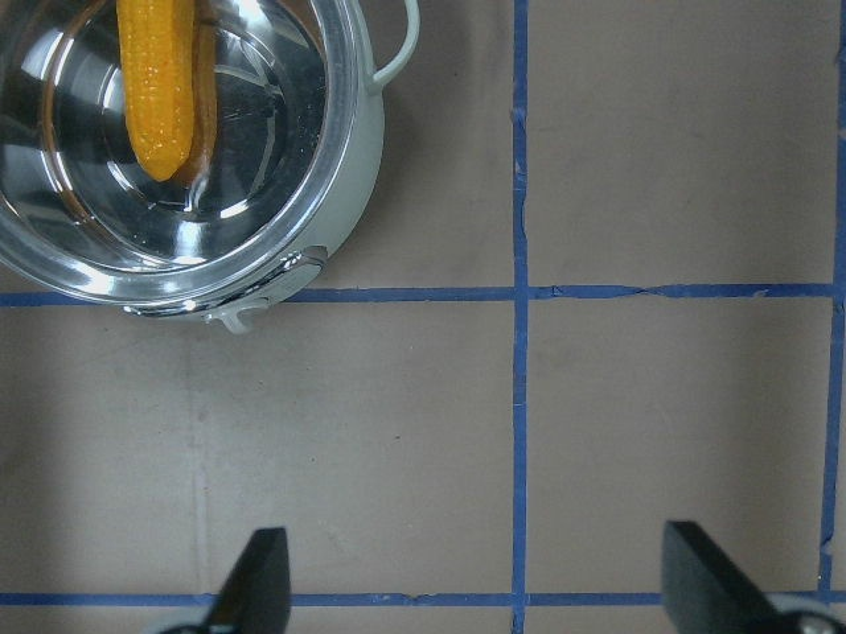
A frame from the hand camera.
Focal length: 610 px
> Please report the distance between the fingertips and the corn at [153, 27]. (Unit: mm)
349 mm
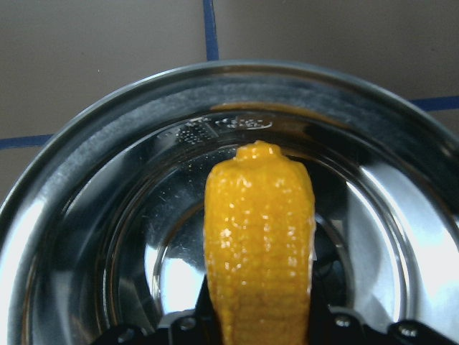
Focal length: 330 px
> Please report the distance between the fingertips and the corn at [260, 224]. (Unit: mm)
57 mm
